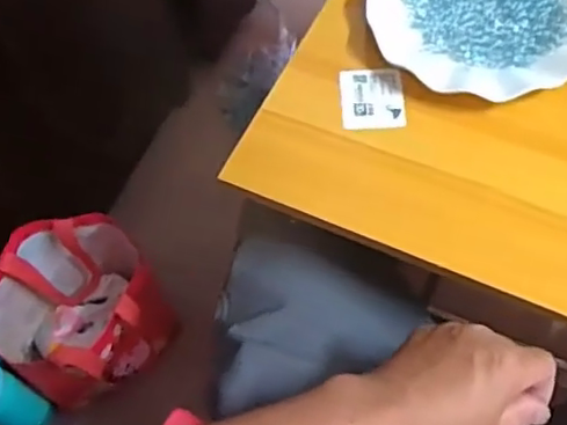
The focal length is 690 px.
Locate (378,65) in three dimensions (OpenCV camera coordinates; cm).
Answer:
(8.1, -12.5, 59.8)

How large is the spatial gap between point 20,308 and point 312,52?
55.3 centimetres

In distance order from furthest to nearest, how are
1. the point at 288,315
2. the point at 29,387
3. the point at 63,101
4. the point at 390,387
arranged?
1. the point at 63,101
2. the point at 29,387
3. the point at 288,315
4. the point at 390,387

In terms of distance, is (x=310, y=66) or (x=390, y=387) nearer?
(x=390, y=387)

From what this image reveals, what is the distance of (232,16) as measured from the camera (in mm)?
1173

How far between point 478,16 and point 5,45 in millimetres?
511

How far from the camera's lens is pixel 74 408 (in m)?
0.907

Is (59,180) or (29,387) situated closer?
(29,387)

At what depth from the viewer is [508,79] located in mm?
551

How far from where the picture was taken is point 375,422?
0.405 m

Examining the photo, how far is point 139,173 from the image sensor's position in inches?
44.69

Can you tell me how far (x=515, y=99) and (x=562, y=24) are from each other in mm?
81

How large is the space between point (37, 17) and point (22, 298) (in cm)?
35.7

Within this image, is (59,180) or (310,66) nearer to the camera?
(310,66)

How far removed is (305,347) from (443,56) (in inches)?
10.34

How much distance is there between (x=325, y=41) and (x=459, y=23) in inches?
4.42

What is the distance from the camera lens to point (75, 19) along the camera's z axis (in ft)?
2.971

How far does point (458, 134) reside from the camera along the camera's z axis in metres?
0.564

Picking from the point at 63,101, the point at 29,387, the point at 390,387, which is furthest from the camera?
the point at 63,101

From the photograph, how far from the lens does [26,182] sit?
2.983 ft

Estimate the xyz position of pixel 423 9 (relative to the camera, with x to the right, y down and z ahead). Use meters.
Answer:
(0.118, -0.171, 0.598)

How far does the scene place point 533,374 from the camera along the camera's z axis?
42.8 cm

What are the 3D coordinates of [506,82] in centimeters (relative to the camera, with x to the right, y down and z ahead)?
(17.3, -10.0, 54.8)
